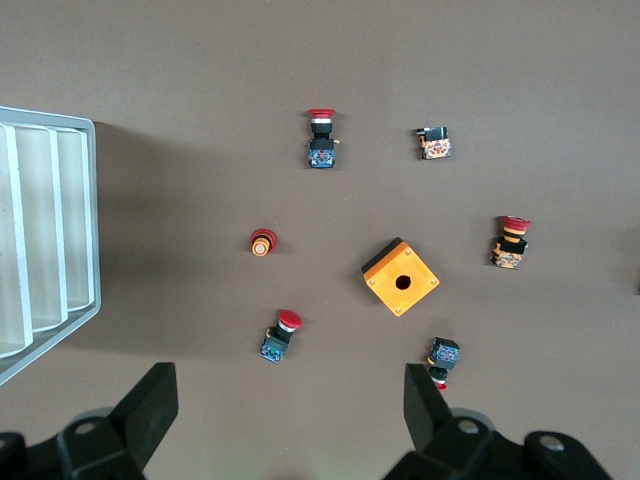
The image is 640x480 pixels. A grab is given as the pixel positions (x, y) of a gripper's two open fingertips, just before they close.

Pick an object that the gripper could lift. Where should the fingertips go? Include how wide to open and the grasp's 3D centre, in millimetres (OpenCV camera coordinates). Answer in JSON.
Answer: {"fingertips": [[262, 324], [295, 341]], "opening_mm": 58, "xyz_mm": [-68, 139, 610]}

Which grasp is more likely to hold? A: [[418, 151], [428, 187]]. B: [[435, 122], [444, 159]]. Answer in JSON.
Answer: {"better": "B", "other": "finger_hits_object"}

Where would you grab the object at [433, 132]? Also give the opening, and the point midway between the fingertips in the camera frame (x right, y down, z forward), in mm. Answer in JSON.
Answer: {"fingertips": [[412, 148], [450, 136]], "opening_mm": 57, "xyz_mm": [154, -145, 547]}

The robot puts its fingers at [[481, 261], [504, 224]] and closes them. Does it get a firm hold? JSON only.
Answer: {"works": false, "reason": "finger_hits_object"}

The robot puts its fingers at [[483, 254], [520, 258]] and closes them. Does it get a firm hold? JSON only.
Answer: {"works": true}

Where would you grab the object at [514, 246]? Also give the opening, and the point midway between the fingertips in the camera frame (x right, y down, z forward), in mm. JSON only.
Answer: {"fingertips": [[484, 236], [532, 239]], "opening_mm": 75, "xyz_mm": [281, -10, 583]}

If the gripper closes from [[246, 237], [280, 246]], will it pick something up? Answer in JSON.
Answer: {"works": true}

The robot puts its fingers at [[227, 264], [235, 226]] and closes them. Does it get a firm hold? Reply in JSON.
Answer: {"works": false, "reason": "misses"}

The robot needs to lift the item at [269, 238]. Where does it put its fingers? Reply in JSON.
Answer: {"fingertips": [[259, 260], [267, 222]]}

